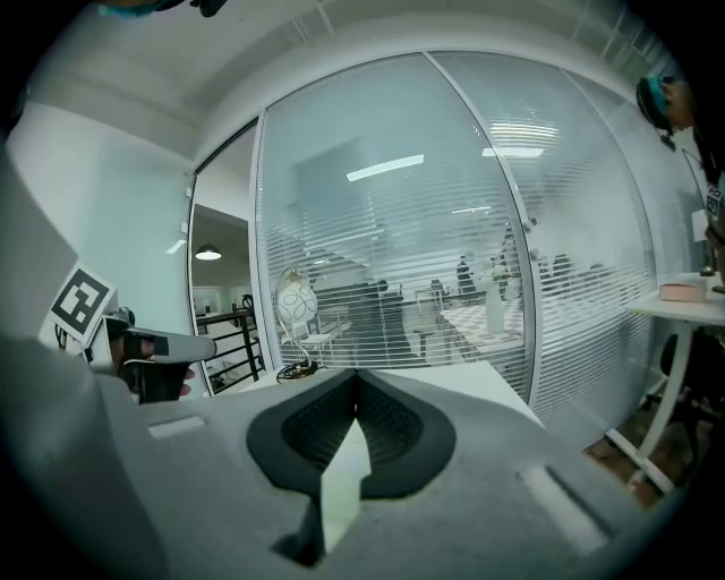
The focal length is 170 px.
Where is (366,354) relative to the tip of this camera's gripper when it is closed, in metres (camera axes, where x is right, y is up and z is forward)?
(0.024, -0.182, 0.481)

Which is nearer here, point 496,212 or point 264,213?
point 496,212

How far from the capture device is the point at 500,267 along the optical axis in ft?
1.52

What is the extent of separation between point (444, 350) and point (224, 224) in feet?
8.93

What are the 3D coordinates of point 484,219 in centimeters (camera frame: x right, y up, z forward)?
(39.8, 22.4, 46.6)

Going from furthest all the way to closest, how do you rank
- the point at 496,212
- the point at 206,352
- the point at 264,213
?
the point at 264,213
the point at 496,212
the point at 206,352

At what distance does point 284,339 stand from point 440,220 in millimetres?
756

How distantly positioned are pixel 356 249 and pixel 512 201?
572 millimetres

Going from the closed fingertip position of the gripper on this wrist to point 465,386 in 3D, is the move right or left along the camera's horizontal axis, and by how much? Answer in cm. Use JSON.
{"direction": "right", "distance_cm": 26.7}

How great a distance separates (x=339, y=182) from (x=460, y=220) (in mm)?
459

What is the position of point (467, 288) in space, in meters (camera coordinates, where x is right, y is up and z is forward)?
(0.336, -0.001, 0.496)

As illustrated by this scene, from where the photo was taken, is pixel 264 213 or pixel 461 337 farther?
pixel 264 213

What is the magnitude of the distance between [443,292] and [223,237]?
3.04 meters

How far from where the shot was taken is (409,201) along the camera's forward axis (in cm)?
53.0

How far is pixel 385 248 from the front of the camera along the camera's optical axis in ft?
1.84

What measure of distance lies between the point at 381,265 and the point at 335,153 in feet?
1.68

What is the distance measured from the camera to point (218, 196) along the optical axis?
1.43m

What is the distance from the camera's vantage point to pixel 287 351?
0.68 meters

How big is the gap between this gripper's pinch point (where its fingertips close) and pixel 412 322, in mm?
477

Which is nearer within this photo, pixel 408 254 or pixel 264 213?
pixel 408 254

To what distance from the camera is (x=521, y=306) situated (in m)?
0.45

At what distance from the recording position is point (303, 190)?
0.64 m

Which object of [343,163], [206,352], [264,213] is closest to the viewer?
[206,352]

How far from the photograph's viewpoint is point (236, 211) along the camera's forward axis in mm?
1689

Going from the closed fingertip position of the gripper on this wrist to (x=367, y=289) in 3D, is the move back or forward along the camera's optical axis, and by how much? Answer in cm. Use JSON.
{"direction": "forward", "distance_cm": 47.5}

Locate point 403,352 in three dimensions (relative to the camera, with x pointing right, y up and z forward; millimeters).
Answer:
(143, -221, 554)

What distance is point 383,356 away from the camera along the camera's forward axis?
572mm
